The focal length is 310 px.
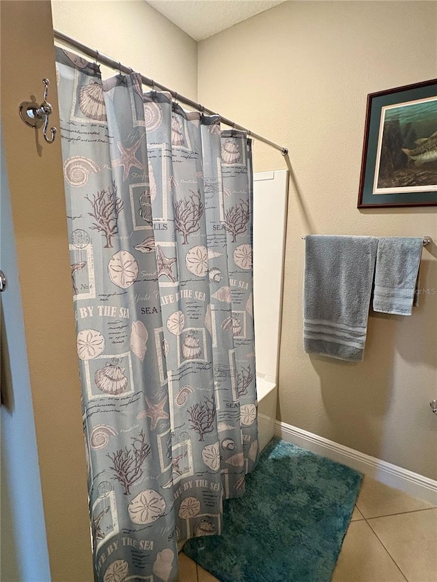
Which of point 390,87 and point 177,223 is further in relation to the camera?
point 390,87

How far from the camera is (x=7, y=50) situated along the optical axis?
0.57 meters

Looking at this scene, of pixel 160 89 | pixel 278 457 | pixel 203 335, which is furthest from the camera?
pixel 278 457

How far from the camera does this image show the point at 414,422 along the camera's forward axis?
1.57m

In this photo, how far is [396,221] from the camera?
148cm

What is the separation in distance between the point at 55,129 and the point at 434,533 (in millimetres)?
2106

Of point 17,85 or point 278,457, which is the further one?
point 278,457

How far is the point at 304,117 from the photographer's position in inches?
65.0

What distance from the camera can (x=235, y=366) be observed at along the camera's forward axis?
142 cm

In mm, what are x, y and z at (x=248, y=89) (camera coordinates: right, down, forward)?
(172, -1168, 1806)

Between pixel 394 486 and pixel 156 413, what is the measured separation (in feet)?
4.75

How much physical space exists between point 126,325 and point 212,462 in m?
0.76

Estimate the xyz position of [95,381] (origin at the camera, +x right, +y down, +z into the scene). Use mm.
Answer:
(-368, 271, 938)

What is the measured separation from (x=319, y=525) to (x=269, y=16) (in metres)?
2.57

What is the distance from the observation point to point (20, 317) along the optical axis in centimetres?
64

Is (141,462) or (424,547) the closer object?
(141,462)

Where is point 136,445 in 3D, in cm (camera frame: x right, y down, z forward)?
(-27, 51, 103)

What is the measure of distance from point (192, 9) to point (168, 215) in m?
1.37

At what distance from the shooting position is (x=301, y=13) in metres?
1.58

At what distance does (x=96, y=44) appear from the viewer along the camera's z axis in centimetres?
145

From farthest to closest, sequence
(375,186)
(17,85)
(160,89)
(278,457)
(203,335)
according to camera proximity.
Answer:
(278,457)
(375,186)
(203,335)
(160,89)
(17,85)

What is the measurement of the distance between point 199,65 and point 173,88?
0.96 feet

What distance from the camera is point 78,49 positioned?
791 mm
